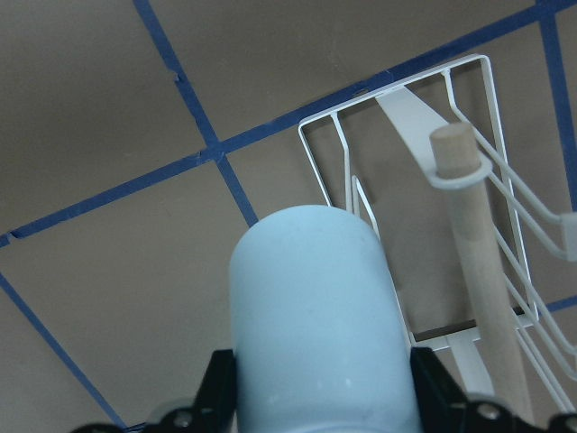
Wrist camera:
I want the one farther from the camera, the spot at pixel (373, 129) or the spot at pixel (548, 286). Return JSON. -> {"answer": "spot at pixel (548, 286)"}
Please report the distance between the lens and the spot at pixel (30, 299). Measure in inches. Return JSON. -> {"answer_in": 15.3}
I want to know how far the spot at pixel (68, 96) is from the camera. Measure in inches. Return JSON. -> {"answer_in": 12.1}
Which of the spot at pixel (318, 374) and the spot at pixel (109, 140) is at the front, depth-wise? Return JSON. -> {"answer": "spot at pixel (318, 374)"}
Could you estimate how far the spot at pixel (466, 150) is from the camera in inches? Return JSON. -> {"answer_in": 5.2}
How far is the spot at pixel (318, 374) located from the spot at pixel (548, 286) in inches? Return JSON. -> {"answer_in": 12.3}
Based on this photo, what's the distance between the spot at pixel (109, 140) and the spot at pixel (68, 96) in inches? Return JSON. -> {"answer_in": 1.6}
